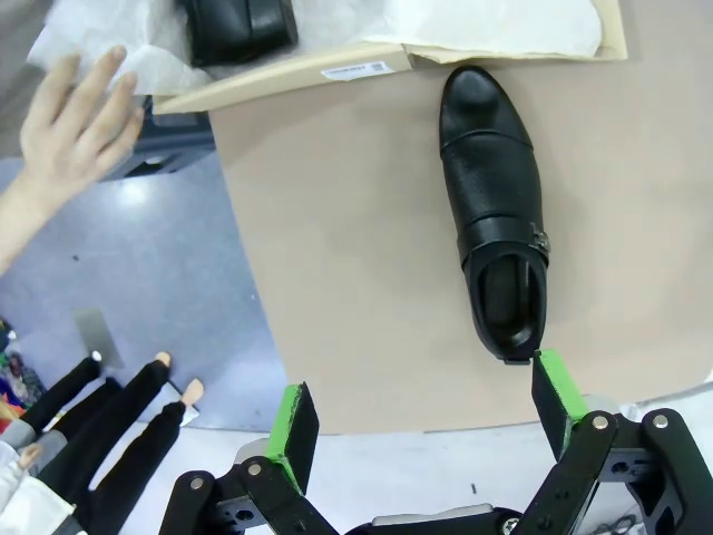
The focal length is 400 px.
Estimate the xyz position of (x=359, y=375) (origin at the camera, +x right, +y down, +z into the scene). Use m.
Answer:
(-0.001, 0.126, 0.497)

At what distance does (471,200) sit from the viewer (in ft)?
1.076

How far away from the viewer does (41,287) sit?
1898mm

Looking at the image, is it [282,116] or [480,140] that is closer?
[480,140]

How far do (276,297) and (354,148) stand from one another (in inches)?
7.77

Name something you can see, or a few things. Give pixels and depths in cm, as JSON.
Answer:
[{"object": "loose shoe", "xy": [496, 224], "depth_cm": 31.2}]

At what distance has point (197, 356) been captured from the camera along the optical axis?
179.2 cm

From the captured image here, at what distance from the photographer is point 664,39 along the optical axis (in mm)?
282

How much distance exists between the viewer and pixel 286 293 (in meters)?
0.471

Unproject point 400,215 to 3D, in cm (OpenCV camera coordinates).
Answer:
(4.2, -6.0, 41.1)

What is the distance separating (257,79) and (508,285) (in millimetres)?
295

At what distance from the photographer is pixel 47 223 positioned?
1.703 meters

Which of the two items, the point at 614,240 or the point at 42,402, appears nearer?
the point at 614,240

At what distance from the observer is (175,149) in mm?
1143

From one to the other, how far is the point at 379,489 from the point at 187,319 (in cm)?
127.5

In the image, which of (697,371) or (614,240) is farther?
(697,371)

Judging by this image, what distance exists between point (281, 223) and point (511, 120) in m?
0.262

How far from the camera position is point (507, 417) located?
0.485 meters
